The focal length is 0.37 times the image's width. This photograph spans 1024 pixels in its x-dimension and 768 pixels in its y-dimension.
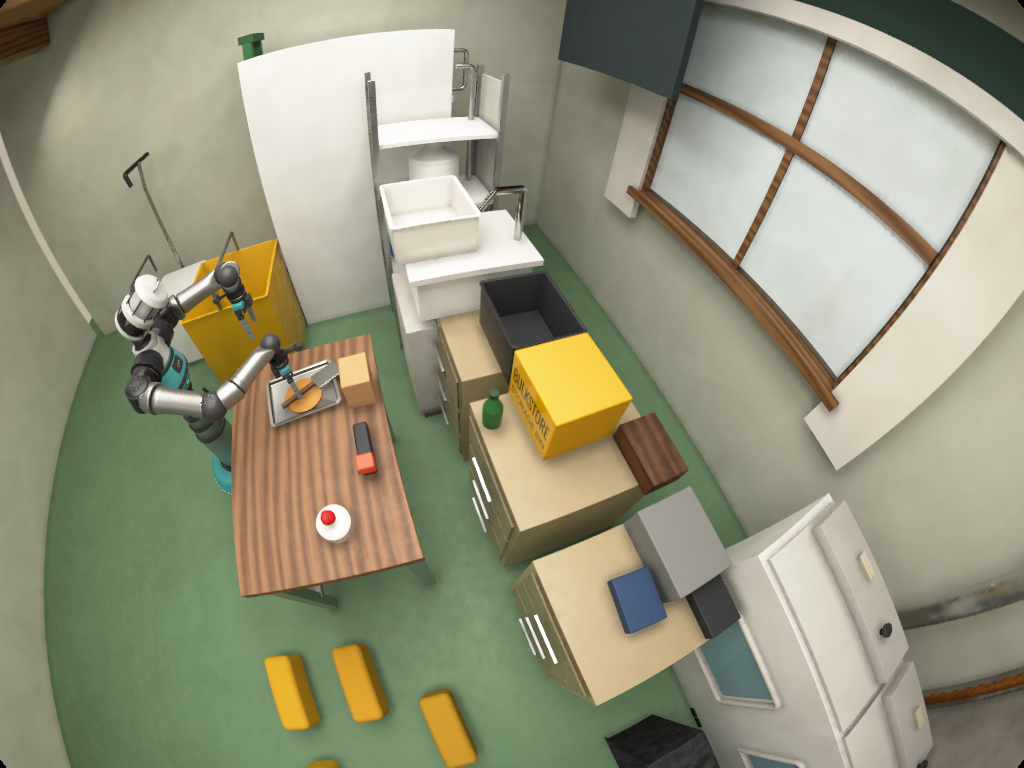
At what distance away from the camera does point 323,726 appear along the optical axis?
1.090 metres

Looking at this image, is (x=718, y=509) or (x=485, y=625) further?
(x=718, y=509)

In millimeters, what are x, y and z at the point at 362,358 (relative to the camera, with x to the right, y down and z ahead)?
(-501, -85, 1215)

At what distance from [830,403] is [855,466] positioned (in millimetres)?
341

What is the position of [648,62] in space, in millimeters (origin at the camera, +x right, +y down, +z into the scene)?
(568, -1337, 1124)

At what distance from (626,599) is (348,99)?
2434 mm

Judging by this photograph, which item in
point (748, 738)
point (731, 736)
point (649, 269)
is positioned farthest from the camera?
point (649, 269)

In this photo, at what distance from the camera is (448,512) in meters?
1.832

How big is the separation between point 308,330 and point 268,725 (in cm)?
248.3

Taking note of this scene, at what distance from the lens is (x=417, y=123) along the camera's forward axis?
5.254 ft

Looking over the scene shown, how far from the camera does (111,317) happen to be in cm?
216.7

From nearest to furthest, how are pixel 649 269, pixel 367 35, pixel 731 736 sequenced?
1. pixel 731 736
2. pixel 367 35
3. pixel 649 269

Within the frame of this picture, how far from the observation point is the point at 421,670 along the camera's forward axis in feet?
4.422

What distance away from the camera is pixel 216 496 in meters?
1.672

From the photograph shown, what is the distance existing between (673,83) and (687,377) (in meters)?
1.617

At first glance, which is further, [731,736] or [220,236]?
[220,236]

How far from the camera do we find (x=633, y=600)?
95.7cm

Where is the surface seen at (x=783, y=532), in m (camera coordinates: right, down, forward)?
(0.878, 0.480, 0.956)

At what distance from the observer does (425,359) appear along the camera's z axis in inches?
70.32

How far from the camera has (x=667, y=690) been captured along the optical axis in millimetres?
1331

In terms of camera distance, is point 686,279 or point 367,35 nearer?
point 367,35

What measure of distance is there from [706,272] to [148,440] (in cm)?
366.3

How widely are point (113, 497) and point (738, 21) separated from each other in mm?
4405
